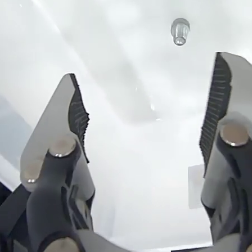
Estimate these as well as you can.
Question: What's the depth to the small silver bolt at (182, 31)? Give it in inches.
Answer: Approx. 6.6 inches

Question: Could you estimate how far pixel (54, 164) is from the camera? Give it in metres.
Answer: Approx. 0.088 metres

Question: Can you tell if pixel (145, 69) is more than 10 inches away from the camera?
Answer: No

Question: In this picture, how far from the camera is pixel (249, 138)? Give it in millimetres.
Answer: Approx. 86 millimetres

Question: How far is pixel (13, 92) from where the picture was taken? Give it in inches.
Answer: Approx. 9.5 inches

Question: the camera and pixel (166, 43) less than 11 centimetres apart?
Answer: No

